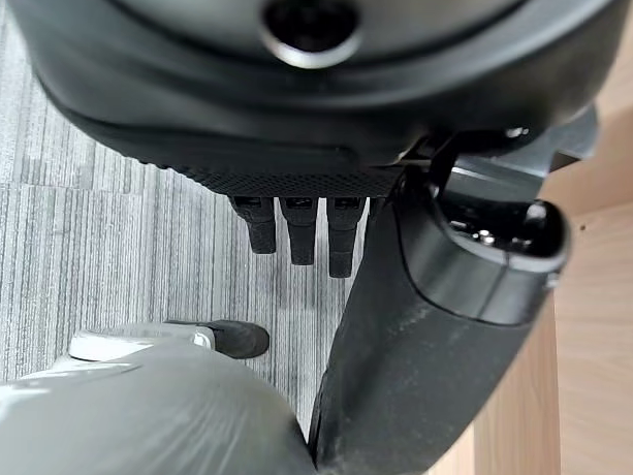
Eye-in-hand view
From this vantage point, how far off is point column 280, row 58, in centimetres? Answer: 4.7 centimetres
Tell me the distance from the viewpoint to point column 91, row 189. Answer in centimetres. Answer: 56.1 centimetres
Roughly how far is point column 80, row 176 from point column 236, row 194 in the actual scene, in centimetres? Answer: 59.0 centimetres
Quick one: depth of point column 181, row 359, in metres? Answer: 0.159 metres
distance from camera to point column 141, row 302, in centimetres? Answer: 54.6 centimetres
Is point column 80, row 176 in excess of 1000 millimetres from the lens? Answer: no
